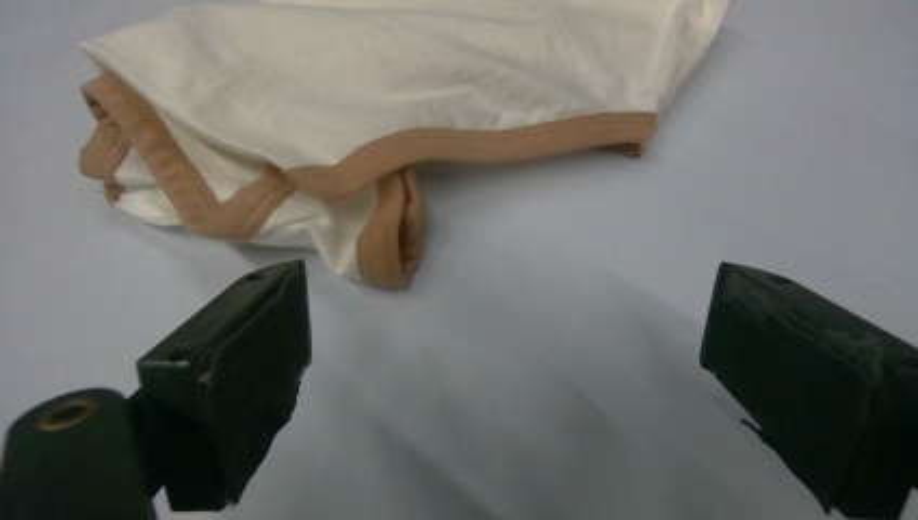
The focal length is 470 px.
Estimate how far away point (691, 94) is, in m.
0.192
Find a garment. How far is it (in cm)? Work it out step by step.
Pixel: (434, 74)
Edges: (87, 145), (646, 145)
Span in the image = 646 - 87 = 559 px
True span ≈ 18.5 cm
Depth = focal length × true span / span in the image = 470 × 18.5 / 559 = 15.6 cm
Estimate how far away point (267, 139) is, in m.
0.140
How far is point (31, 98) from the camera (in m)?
0.187
